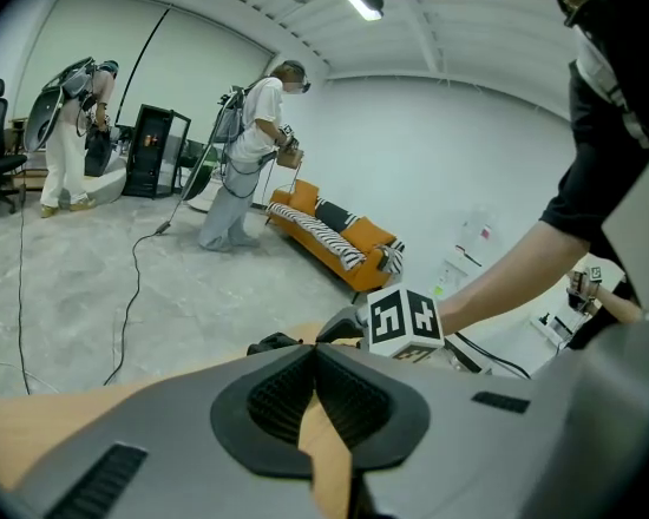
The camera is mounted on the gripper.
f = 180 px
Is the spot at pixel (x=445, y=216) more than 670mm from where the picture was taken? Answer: Yes
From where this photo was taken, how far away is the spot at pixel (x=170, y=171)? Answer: Approx. 165.6cm
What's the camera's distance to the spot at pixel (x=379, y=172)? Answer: Approx. 200.6cm
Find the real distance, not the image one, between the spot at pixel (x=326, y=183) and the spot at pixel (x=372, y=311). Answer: Approx. 258.8cm
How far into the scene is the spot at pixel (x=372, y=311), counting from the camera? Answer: Approx. 22.0cm
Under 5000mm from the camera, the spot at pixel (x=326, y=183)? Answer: Yes
